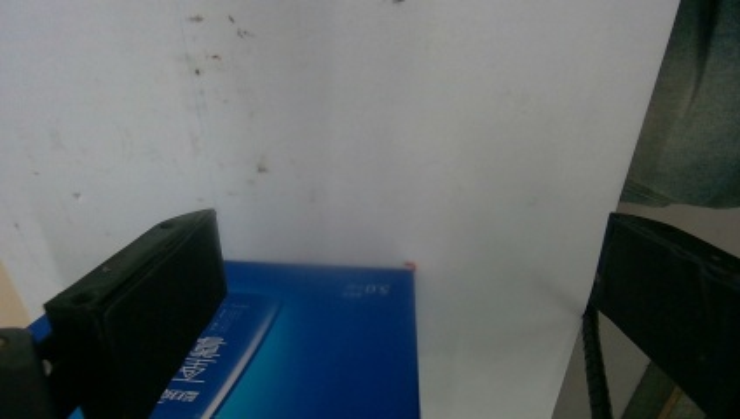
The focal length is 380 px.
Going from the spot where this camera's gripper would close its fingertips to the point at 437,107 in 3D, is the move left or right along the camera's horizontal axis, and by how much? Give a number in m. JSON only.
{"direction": "right", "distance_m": 0.034}

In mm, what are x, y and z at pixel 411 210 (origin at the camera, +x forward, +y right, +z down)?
(283, 30, 0)

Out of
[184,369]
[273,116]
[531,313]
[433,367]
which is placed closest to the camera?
[184,369]

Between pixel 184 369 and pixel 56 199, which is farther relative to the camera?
pixel 56 199

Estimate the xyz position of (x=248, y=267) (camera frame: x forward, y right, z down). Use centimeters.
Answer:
(30.4, -9.8, 4.7)

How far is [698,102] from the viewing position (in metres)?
0.332

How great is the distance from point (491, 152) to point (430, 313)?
0.476ft

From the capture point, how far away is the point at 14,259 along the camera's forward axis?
328mm

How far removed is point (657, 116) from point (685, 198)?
10.1 cm

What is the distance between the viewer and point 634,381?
1.211 meters

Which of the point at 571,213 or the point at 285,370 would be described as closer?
the point at 285,370

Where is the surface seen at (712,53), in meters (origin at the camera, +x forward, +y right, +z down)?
(0.331, 0.300, -0.137)

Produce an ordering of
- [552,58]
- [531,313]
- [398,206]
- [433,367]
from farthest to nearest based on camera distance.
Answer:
[433,367] > [531,313] > [398,206] > [552,58]

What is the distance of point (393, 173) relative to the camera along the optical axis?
27.2 centimetres

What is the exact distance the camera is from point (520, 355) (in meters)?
0.336

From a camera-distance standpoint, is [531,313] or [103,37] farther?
[531,313]

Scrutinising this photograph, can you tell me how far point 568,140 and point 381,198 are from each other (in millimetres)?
133

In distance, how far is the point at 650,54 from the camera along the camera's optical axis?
0.229 m

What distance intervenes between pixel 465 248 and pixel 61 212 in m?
0.324

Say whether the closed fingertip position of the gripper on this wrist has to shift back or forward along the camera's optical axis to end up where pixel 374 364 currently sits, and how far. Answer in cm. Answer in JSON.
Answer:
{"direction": "forward", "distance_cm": 10.2}

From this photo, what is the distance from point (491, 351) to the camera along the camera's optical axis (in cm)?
33.6

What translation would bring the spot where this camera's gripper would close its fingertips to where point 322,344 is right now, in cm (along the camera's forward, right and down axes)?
(11.5, -3.9, 7.4)

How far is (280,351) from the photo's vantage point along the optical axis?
8.75 inches

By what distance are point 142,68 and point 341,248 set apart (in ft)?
0.613

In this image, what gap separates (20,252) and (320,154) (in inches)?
11.12

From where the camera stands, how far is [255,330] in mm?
238

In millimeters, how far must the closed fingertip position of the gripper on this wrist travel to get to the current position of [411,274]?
191
